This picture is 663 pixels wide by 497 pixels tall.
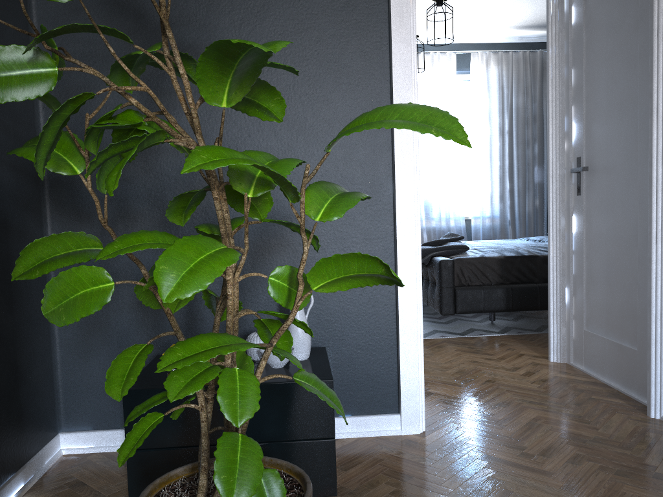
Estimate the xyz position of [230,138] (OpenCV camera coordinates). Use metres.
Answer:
(-0.39, -0.47, 2.24)

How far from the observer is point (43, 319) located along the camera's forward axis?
85.6 inches

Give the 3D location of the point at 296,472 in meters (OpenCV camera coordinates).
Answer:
(-0.08, 0.51, 1.36)

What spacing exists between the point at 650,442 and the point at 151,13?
2504mm

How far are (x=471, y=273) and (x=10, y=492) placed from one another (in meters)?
3.21

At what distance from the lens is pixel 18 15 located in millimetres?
2065

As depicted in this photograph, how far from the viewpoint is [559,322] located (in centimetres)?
333

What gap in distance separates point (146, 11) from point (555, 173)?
7.58 feet

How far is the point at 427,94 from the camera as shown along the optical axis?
682 centimetres

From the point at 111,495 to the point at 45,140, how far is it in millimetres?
1293

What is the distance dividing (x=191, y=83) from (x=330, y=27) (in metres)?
0.58

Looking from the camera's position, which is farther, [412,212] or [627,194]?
[627,194]

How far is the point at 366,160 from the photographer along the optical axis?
2.28m

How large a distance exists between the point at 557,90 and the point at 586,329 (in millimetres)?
1347

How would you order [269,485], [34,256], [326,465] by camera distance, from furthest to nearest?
[326,465]
[34,256]
[269,485]

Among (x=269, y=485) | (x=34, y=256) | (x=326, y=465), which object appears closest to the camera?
(x=269, y=485)

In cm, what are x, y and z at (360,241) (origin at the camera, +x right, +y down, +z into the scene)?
(12, -7, 231)

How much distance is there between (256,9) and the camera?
2216 millimetres

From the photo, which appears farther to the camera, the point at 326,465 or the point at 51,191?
the point at 51,191

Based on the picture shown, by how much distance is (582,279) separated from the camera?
314 cm

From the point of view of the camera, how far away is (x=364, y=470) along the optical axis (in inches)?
79.6

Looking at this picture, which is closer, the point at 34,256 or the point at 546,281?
the point at 34,256

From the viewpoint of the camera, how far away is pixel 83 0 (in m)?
2.17
